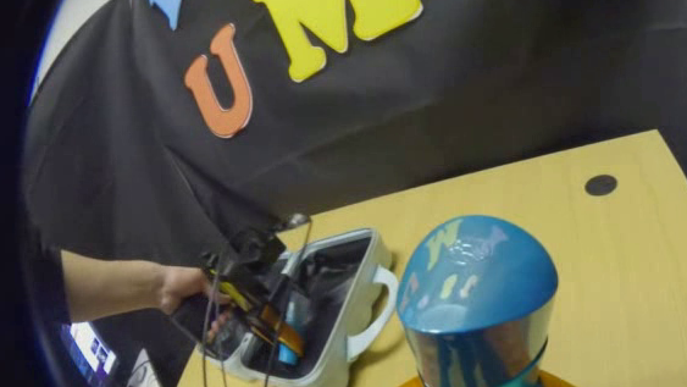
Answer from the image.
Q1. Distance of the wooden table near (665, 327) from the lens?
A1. 30.5 centimeters.

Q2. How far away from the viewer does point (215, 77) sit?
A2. 93.7 centimeters.

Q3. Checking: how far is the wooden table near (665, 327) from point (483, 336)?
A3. 41.0 centimeters.

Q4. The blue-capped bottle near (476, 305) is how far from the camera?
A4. 7.3 centimeters.

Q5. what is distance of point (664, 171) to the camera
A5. 49.9 centimeters.

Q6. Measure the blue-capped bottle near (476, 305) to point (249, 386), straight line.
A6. 69.8 centimeters.

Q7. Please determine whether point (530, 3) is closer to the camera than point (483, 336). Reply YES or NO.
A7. NO.

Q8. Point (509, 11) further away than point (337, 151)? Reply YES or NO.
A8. NO.

